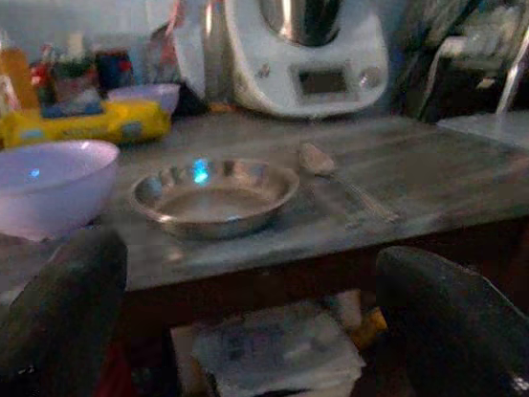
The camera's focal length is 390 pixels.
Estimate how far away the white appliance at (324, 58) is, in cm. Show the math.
Actual size ≈ 28.7 cm
Edges: (234, 58), (386, 58)
Size in pixels = 386 − 234 = 152 px
Distance = focal length × actual size / size in pixels = 390 × 28.7 / 152 = 73.6 cm
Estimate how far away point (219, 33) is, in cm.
82.0
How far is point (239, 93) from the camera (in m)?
0.777
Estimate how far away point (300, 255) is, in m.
0.333
